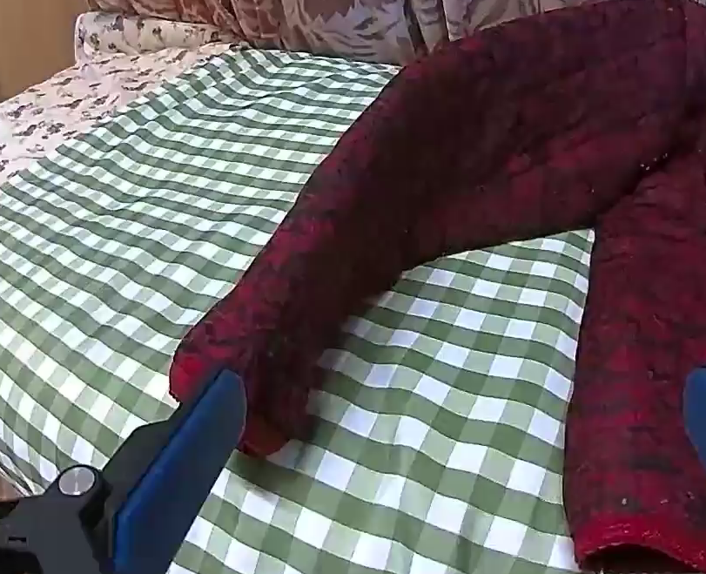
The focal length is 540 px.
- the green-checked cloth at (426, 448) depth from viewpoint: 234 mm.
